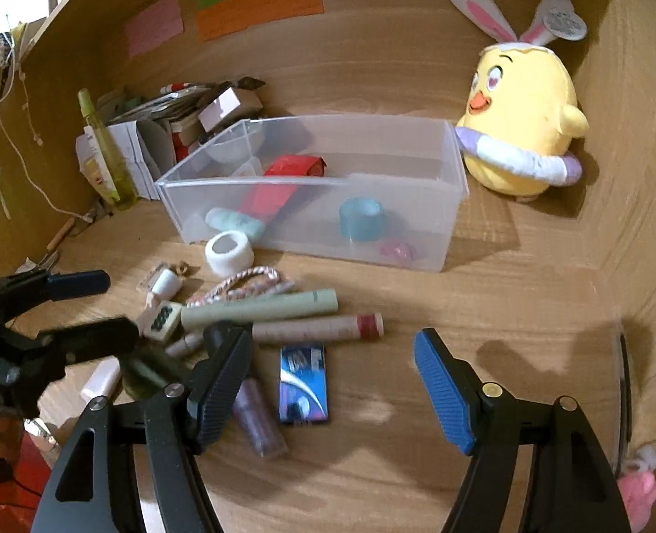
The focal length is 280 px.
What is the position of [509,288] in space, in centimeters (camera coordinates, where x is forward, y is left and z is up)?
(18.8, -14.1, -1.8)

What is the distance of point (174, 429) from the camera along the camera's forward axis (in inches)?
2.23

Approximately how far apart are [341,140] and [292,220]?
0.152 m

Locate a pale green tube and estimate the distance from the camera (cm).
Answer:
[262,308], 18.1 cm

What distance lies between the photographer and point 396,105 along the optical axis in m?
0.349

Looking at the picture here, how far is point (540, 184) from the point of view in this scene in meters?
0.217

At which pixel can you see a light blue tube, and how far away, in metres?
(235, 223), 0.236 metres

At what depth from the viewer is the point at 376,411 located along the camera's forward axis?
0.143 metres

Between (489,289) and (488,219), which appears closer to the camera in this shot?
(489,289)

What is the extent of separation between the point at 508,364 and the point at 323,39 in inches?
16.76

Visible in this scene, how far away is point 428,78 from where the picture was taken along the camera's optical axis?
0.307m

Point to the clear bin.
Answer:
[446, 232]

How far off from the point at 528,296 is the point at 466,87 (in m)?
0.296

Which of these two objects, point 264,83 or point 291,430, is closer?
point 291,430

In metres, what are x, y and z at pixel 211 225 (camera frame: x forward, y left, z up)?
(0.248, 0.109, 0.038)

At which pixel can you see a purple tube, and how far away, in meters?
[257, 416], 0.129 meters

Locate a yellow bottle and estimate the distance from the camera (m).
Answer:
[106,154], 0.310 m

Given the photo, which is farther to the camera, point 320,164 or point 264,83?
point 264,83

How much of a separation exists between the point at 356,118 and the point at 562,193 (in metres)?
0.283

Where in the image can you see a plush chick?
(519, 131)

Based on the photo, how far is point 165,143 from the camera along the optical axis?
341mm

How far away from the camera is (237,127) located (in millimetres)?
314

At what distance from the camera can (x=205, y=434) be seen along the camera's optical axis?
2.48 inches
